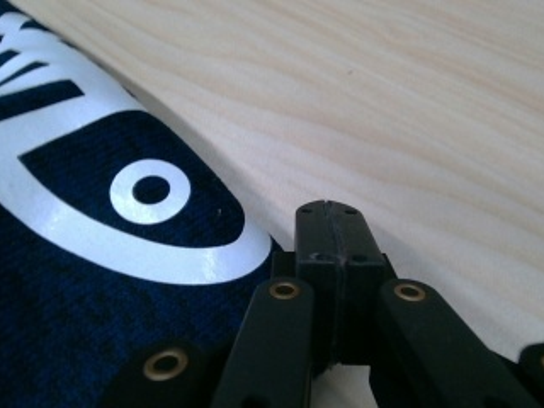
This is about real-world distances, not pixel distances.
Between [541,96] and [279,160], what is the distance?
108 millimetres

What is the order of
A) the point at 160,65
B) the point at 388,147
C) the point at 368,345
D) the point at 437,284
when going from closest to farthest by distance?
the point at 368,345
the point at 437,284
the point at 388,147
the point at 160,65

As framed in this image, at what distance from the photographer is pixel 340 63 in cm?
16.0

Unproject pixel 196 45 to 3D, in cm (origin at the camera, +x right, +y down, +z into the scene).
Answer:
(-3.6, -7.5, 17.5)

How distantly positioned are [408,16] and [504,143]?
2.99 inches

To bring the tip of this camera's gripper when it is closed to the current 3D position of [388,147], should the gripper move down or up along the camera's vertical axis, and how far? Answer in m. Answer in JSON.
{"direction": "up", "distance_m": 0.030}

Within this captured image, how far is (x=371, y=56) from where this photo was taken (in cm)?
16.0

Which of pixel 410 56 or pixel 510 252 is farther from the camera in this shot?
pixel 410 56

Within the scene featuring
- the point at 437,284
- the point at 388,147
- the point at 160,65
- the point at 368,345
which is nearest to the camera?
the point at 368,345

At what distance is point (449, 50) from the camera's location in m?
0.157

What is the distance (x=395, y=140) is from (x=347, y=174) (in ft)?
0.078

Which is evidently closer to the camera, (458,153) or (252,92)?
(458,153)

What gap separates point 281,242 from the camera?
124 mm

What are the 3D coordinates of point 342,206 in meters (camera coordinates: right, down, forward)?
(0.020, 0.001, 0.104)

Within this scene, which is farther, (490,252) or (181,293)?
(490,252)

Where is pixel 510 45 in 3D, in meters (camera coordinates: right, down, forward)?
(0.104, -0.069, 0.155)

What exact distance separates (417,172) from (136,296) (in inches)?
4.04

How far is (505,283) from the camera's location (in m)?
0.114

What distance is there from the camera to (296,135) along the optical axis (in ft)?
0.484

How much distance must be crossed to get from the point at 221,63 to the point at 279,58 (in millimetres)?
26

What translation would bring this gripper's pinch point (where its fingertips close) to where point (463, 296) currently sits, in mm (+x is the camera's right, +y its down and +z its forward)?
(47, 21, 2)

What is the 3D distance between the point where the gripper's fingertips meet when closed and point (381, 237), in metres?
0.028

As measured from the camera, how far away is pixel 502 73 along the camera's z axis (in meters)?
0.148

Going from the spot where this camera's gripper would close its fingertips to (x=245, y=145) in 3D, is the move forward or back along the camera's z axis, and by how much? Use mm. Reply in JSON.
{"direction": "forward", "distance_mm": 36}

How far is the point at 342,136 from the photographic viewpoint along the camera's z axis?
0.144 metres

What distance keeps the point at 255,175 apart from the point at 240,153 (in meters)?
0.012

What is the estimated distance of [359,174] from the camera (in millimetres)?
137
